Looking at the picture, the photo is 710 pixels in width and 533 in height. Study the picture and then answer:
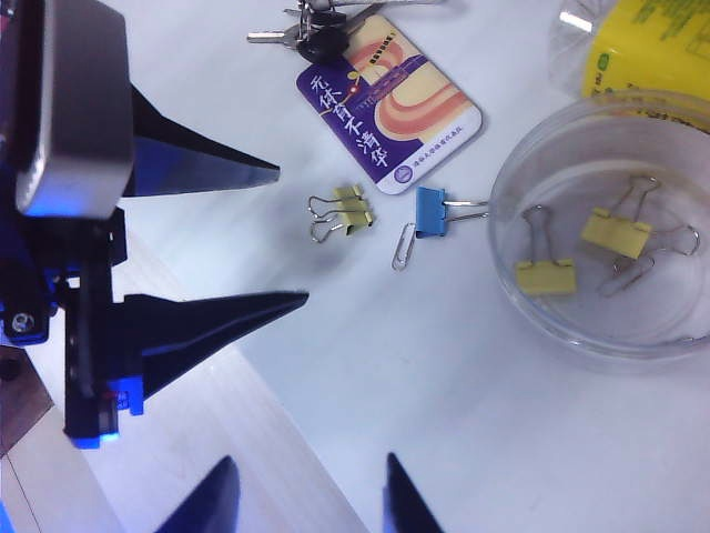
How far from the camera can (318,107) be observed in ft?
1.021

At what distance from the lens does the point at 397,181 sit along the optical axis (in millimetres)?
279

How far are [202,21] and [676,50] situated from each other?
314mm

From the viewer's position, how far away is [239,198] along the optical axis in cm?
31.7

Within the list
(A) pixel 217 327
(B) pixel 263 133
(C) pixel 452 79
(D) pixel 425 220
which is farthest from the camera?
(B) pixel 263 133

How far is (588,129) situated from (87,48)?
0.185m

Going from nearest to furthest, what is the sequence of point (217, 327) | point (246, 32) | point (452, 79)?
point (217, 327), point (452, 79), point (246, 32)

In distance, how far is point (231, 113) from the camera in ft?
1.113

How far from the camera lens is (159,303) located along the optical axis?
7.41 inches

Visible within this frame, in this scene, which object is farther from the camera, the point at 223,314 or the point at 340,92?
the point at 340,92

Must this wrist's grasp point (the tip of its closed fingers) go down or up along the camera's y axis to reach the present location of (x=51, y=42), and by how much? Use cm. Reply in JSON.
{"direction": "up", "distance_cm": 9.3}

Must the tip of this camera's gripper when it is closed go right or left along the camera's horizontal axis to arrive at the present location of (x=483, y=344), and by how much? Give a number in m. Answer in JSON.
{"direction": "right", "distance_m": 0.067}

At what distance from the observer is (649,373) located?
0.713 feet

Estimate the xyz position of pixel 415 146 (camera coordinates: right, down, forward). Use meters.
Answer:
(0.030, -0.066, 0.282)

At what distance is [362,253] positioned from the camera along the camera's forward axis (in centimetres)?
27.8

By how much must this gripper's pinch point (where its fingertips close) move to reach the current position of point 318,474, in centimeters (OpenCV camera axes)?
(-1.7, 9.1, 21.4)

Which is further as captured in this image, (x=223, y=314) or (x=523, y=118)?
(x=523, y=118)

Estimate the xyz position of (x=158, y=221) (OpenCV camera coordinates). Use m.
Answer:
(-0.134, -0.029, 0.333)

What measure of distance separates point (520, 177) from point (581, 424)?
0.111m

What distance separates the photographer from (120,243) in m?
0.224

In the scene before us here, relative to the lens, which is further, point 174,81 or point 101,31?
point 174,81

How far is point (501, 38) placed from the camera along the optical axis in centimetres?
28.9

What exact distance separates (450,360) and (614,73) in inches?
5.78

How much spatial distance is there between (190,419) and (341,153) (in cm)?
20.8

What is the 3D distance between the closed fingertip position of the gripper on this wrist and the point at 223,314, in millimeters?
119

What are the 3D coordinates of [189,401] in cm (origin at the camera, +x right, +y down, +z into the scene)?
(-12.0, 9.5, 35.4)

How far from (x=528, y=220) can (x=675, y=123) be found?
0.242ft
